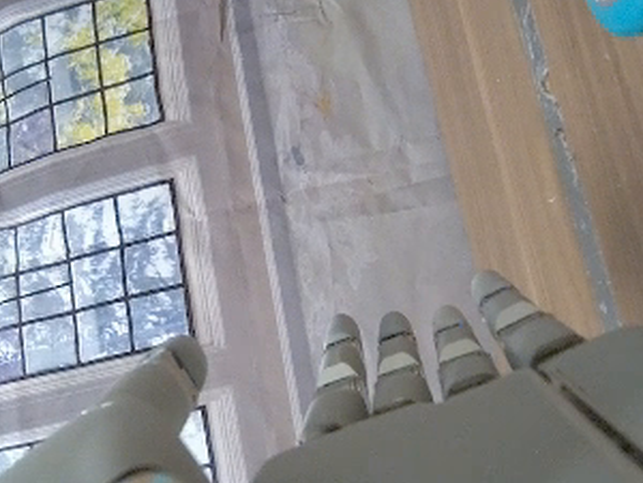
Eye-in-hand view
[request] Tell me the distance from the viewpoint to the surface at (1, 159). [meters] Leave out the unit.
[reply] 0.58
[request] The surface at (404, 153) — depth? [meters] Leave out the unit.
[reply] 0.51
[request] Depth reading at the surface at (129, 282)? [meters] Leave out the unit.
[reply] 0.51
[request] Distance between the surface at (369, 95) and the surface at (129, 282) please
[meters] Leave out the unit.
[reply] 0.32
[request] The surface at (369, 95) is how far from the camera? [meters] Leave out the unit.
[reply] 0.53
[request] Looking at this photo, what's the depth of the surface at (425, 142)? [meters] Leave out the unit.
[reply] 0.51
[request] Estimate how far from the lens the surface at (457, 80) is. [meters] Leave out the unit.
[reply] 0.41
